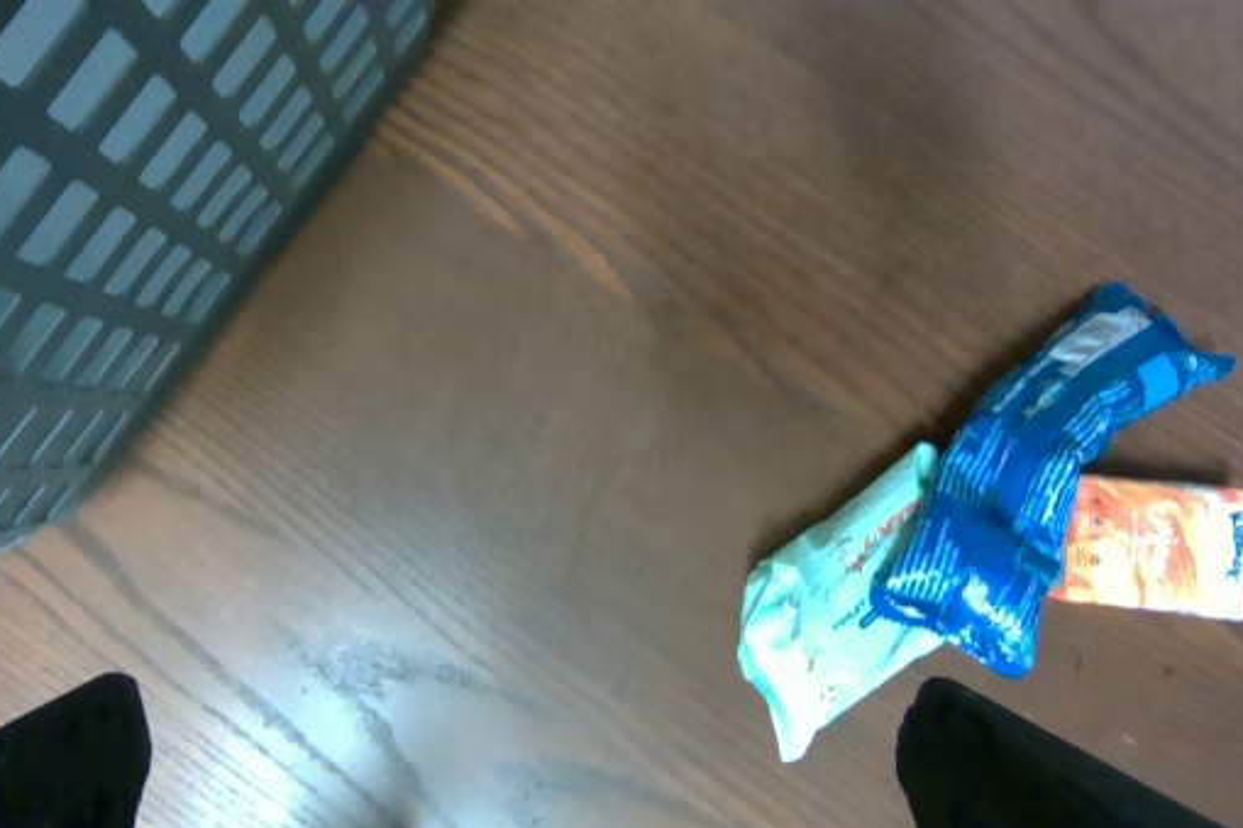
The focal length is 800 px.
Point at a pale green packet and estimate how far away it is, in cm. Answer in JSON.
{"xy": [824, 648], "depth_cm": 32.5}
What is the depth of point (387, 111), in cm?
38.5
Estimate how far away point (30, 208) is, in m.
0.199
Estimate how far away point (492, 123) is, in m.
0.382
